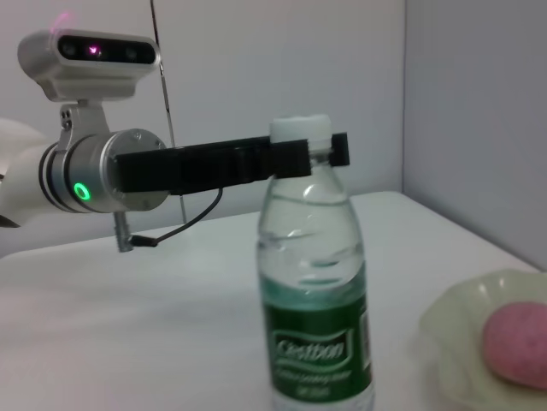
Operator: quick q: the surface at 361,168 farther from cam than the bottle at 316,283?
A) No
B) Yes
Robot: B
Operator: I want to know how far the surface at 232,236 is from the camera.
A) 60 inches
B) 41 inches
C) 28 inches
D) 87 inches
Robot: C
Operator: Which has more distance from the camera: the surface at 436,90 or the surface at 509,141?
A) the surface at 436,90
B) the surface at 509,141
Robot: A
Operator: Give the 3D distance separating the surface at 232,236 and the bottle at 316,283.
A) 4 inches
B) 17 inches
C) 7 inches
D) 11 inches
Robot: B
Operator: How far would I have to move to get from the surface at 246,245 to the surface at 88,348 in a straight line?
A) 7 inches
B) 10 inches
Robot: B
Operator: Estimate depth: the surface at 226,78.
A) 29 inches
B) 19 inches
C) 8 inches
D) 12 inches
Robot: A
